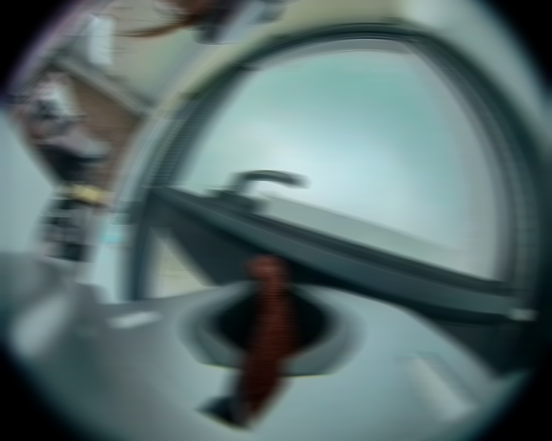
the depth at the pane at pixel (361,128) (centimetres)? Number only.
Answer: 17.5
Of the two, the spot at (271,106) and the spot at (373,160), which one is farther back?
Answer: spot at (271,106)
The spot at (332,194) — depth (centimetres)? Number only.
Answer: 17.3
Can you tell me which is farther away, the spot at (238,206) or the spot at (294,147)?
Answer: spot at (294,147)
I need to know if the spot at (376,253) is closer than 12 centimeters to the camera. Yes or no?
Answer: yes
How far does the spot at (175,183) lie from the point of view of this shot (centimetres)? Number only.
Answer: 41.7
